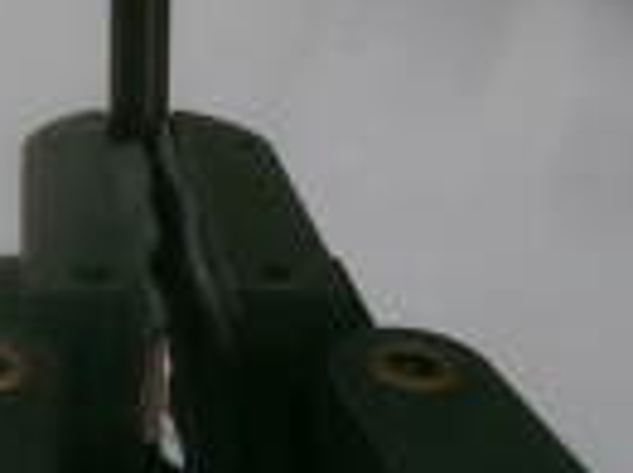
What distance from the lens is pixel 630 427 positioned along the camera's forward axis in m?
0.260

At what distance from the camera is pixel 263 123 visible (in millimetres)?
276

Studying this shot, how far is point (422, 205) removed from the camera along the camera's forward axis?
0.917 ft

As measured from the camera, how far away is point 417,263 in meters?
0.266

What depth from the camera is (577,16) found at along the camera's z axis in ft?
1.193

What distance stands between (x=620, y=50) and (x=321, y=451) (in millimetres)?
307

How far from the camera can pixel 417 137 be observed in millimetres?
296

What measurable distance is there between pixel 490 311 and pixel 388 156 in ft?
0.159

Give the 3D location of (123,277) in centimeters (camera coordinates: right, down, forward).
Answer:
(-1.4, 0.3, 7.7)

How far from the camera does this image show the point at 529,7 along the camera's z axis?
14.03 inches

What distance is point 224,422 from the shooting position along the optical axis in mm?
80

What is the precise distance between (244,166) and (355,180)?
184 millimetres

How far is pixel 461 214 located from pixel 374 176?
23mm

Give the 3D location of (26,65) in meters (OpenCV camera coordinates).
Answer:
(-0.072, -0.043, 0.254)

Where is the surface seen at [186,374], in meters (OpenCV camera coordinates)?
(-0.011, 0.011, 0.085)

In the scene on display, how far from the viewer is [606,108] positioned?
0.337 meters

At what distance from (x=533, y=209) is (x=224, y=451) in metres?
0.224
